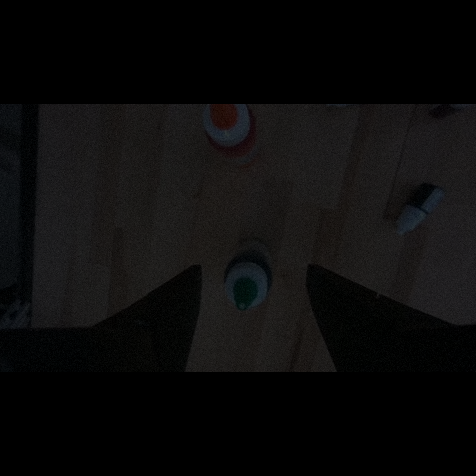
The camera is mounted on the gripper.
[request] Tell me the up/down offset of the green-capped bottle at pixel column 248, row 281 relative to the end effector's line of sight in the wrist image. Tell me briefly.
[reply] A correction of 2.2 centimetres down.
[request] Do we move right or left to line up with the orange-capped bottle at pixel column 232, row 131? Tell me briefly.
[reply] My answer: left.
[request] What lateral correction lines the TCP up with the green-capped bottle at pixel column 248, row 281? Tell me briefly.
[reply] About 0.3 centimetres left.
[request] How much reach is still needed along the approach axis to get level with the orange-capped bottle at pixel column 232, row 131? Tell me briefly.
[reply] 5.6 centimetres or so.
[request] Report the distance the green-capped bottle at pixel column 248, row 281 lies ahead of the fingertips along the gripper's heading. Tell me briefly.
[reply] 3.4 centimetres.
